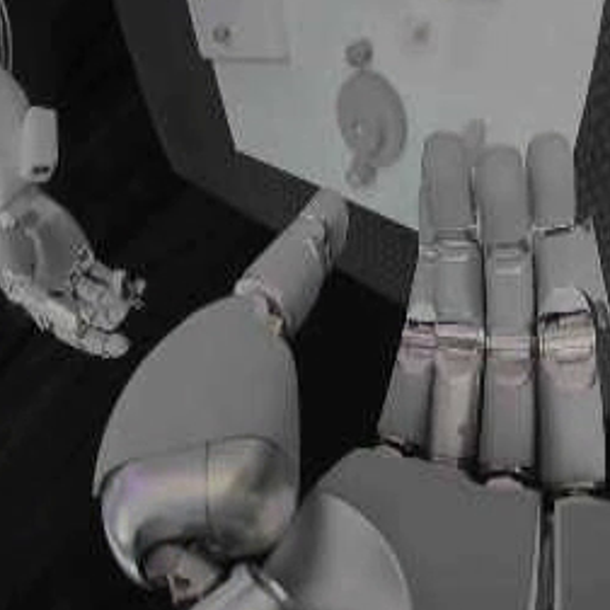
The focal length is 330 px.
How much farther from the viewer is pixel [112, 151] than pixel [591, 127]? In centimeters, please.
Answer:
108.4 centimetres farther.
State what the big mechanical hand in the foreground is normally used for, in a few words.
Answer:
Grasping and moving objects
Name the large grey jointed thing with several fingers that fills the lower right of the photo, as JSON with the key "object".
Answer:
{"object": "robot hand"}
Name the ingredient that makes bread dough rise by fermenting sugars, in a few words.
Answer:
Yeast, such as baker's yeast
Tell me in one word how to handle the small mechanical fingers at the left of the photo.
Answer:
Gently
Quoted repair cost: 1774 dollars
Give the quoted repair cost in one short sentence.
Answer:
The quoted repair cost is 1774 dollars.
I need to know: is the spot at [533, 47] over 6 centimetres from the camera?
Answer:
Yes.
